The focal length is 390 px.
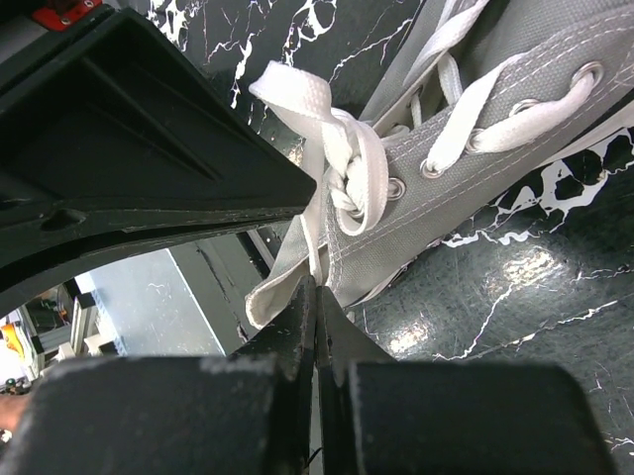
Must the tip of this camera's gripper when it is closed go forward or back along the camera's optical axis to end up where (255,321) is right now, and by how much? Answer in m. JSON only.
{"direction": "forward", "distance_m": 0.052}

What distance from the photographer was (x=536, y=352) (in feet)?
0.60

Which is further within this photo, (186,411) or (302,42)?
(302,42)

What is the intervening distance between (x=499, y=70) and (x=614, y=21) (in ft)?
0.09

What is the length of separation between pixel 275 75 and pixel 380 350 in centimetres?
7.9

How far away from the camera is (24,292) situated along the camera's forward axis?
0.381ft

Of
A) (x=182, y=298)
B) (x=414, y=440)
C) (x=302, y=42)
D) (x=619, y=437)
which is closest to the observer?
(x=414, y=440)

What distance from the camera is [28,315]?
1.86 m

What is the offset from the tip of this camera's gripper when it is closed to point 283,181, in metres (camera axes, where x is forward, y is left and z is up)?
(-0.017, 0.011, 0.040)

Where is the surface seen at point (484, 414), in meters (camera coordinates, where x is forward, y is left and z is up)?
(0.031, -0.013, -0.014)

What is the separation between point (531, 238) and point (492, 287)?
0.03 meters

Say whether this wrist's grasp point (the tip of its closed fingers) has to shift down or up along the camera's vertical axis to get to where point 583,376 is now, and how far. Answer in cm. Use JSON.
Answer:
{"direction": "down", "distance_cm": 4.1}

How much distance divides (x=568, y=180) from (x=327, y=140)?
0.10m

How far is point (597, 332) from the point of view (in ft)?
0.54

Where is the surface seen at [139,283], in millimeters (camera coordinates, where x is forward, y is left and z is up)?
(524, 247, -57)

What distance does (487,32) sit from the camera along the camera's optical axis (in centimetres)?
13.3

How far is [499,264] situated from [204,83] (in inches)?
5.91

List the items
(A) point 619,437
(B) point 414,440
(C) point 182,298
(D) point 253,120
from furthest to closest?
(C) point 182,298 > (D) point 253,120 > (A) point 619,437 > (B) point 414,440

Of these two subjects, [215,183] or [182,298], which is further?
[182,298]

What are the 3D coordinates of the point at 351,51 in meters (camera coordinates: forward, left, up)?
(0.211, -0.017, 0.104)

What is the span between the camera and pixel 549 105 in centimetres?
10.9

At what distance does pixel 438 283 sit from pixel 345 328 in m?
0.13

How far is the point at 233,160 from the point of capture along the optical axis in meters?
0.12

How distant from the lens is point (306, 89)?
104 mm

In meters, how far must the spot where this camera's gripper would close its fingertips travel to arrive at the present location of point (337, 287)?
0.02

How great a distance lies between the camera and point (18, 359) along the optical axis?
1.95 m
